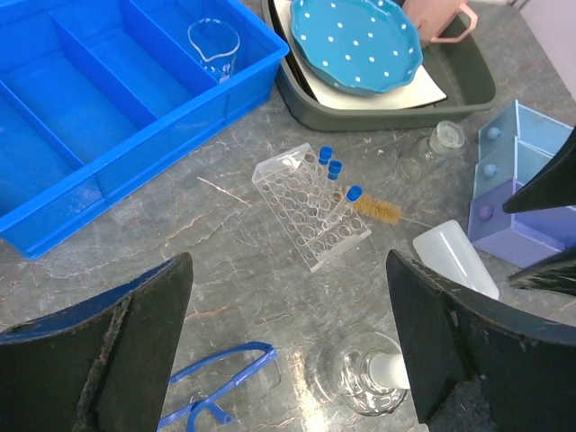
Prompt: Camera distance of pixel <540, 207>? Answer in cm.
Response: 34.5

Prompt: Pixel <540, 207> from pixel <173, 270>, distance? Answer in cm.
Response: 36.2

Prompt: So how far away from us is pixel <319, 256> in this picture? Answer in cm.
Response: 37.5

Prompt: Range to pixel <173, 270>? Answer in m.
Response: 0.126

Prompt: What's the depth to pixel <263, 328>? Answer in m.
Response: 0.360

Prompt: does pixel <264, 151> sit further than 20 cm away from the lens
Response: yes

